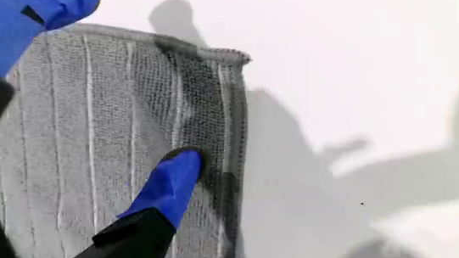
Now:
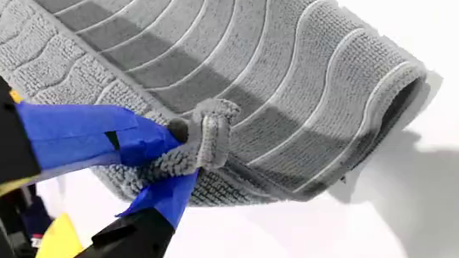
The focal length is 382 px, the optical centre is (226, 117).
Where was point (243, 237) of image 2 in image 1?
out of view
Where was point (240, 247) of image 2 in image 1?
out of view
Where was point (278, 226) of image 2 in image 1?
out of view
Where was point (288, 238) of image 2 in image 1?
out of view
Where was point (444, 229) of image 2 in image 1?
out of view
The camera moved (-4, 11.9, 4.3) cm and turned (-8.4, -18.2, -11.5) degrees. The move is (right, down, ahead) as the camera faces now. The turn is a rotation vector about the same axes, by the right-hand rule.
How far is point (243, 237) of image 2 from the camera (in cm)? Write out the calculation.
Same point in image 1: out of view, so can't triangulate
Depth ~ 28.1 cm
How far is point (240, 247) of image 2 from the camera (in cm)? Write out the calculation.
Same point in image 1: out of view, so can't triangulate
Depth ~ 28.6 cm
